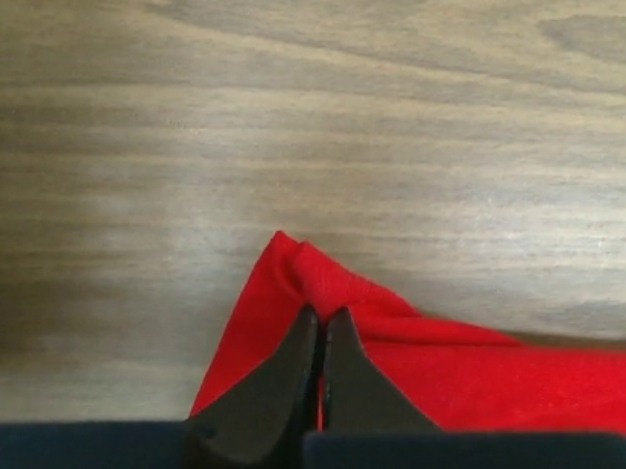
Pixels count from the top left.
The spot at (x=2, y=396) lies at roughly 7.3 in from the camera.
Measured from the camera, the spot at (x=345, y=29) is 7.3 in away.
The spot at (x=22, y=343) has a depth from the camera of 7.3 in.
In camera coordinates, the spot at (x=313, y=327) has a depth of 5.1 in.
The range from the camera to the spot at (x=88, y=346) is 7.3 in.
